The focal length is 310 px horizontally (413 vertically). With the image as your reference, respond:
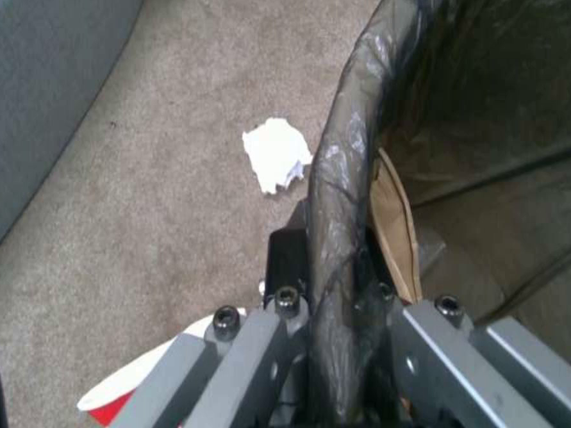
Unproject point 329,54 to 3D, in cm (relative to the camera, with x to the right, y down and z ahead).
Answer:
(8.9, -24.1, 62.5)

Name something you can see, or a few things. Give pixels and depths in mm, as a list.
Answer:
- white tissue wad (277, 152): 495 mm

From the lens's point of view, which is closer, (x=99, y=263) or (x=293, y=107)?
(x=99, y=263)

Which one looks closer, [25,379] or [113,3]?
[25,379]

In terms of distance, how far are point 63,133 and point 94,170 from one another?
0.211ft

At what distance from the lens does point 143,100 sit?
560 mm

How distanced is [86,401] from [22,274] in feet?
0.71

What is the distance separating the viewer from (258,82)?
1.917 ft

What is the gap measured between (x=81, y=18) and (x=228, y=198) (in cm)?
31.5

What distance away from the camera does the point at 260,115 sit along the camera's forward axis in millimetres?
553

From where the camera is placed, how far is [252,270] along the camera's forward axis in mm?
446

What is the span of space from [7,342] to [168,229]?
0.715 feet

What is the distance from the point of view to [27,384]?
381 millimetres

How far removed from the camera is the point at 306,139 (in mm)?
533

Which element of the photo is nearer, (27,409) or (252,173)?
(27,409)

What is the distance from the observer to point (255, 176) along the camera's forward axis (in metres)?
0.50

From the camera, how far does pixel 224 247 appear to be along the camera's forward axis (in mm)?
459

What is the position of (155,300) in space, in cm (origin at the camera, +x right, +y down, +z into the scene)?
(-17.8, 8.8, 43.0)
